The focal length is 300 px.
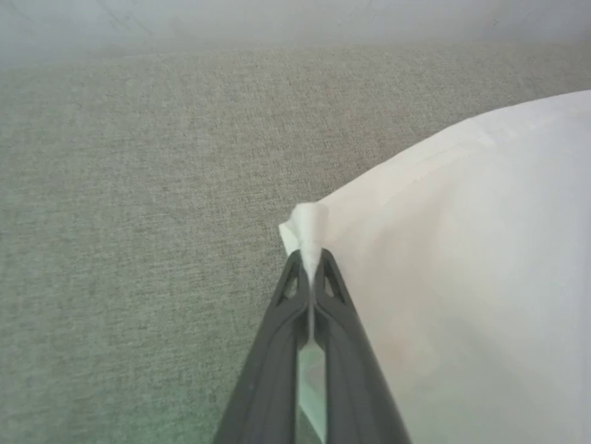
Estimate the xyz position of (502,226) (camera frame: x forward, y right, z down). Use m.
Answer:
(0.124, 0.090, 0.002)

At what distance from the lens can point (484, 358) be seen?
106 mm

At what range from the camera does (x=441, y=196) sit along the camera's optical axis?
0.130m

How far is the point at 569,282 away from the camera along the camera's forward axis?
114 millimetres

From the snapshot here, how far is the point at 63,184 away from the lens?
0.141 m

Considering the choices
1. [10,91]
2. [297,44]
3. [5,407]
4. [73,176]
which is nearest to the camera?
[5,407]

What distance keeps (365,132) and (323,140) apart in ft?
0.077

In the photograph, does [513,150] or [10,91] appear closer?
[513,150]

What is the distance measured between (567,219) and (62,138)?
0.242 metres

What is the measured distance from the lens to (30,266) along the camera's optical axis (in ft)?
0.407

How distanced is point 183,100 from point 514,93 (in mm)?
201

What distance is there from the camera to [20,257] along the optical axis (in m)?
0.126

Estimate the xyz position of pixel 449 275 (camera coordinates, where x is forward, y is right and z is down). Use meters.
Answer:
(0.118, 0.062, 0.022)

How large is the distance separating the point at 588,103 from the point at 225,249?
23.0 cm

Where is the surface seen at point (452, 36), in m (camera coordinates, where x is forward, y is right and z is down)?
(0.293, 0.163, -0.194)

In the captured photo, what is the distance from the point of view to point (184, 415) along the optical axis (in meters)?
0.103

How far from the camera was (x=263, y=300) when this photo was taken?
117 mm

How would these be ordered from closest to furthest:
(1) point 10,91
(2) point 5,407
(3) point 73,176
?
(2) point 5,407, (3) point 73,176, (1) point 10,91

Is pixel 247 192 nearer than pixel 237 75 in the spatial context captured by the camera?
Yes

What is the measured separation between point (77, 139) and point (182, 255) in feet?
0.279

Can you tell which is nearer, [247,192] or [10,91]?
[247,192]

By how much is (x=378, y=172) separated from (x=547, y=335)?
0.093m

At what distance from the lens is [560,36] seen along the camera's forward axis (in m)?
0.296
